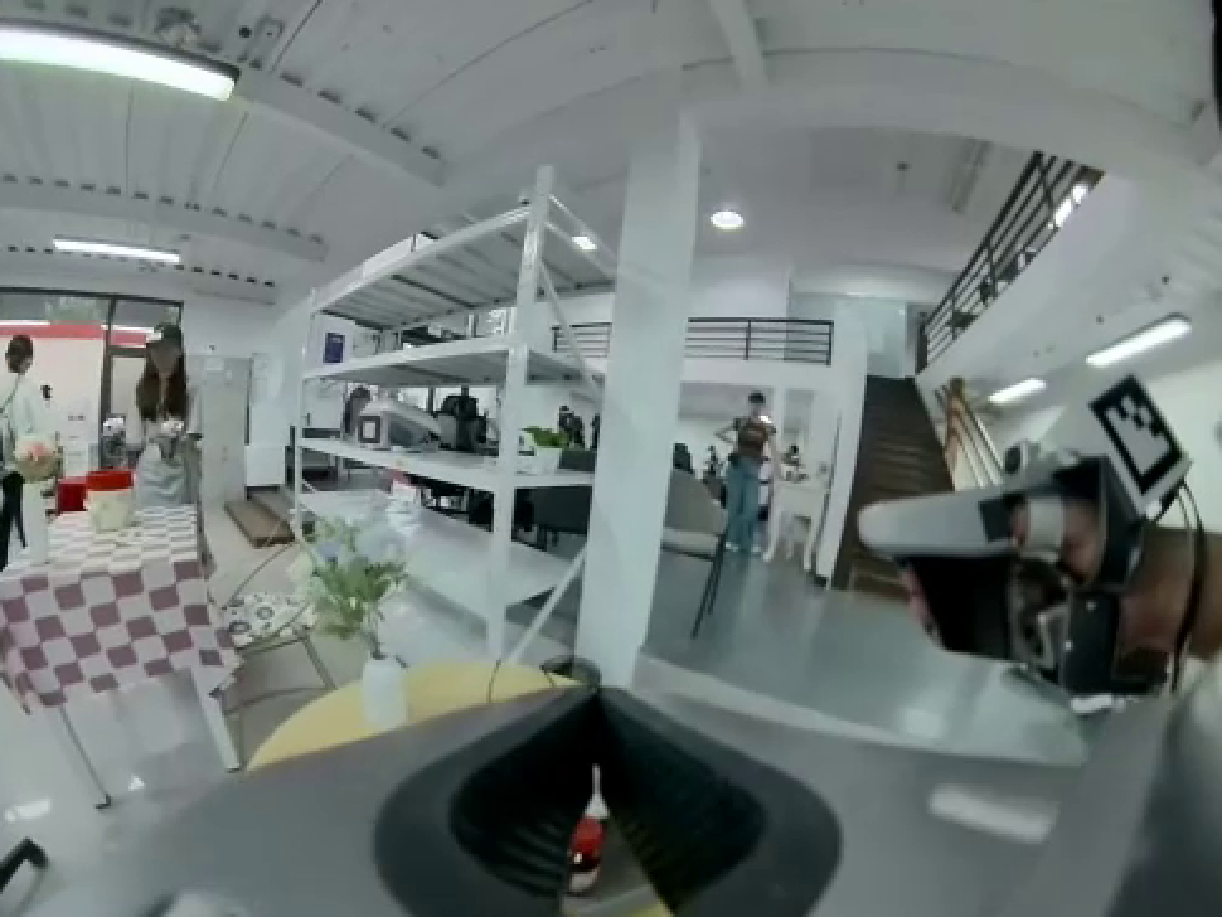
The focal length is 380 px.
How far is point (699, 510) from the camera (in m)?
1.73
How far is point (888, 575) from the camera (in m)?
2.70
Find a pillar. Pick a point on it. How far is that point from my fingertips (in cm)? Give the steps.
Where the fingertips would meet: at (616, 674), depth ≈ 11.0 cm
Pillar: at (663, 177), depth ≈ 123.0 cm
Forward = object depth − fingertip depth = 123.0 − 11.0 = 112.0 cm
Right of the fingertips ≈ 28.3 cm
Down from the fingertips ≈ -134.4 cm
Distance = √(forward² + right² + down²) = √(112.0² + 28.3² + (-134.4)²) = 177.2 cm
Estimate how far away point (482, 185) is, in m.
1.84
